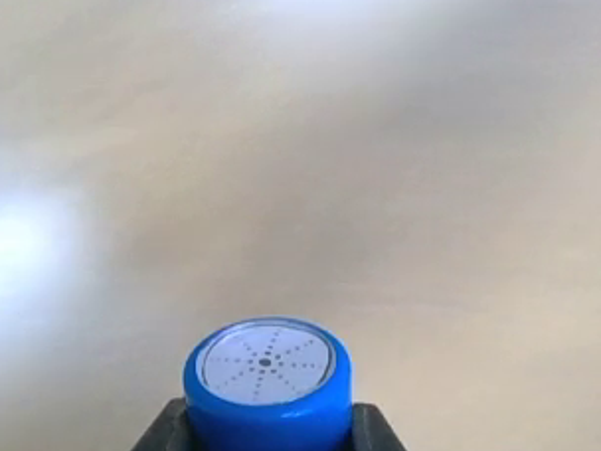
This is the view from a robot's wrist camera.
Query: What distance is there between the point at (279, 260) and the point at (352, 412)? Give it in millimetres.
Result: 101
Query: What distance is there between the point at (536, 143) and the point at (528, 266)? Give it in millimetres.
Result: 40
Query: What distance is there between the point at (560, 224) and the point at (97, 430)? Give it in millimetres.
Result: 158
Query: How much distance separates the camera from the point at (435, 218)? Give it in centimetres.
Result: 23.8
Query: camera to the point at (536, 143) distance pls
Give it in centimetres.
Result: 23.9
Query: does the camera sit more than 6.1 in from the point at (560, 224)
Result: Yes.
